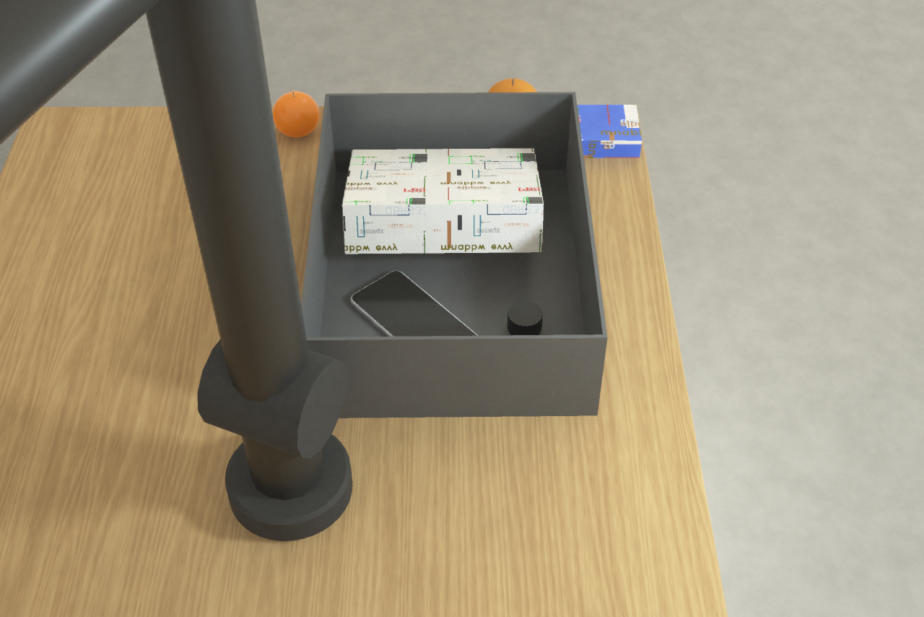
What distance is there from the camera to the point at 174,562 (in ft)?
3.645

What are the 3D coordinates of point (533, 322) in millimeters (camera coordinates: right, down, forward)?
(77, 15, 1289)

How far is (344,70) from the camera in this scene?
121.49 inches

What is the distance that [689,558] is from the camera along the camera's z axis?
1.113 metres

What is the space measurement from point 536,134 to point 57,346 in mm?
616

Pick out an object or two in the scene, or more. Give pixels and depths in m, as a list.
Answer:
- cap (525, 318): 1.293 m

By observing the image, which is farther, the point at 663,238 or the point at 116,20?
the point at 663,238

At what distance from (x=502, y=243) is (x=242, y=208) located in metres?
0.513

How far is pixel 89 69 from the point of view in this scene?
121.60 inches

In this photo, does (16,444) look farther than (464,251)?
No

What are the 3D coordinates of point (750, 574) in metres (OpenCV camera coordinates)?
(0.498, 0.458, 2.048)

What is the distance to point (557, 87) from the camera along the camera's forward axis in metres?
3.032

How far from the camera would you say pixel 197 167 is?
0.828m

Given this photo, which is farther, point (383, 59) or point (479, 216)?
point (383, 59)

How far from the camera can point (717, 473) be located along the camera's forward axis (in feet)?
7.200

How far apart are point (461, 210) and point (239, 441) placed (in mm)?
346

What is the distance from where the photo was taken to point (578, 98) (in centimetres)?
300.0

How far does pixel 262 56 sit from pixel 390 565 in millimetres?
517
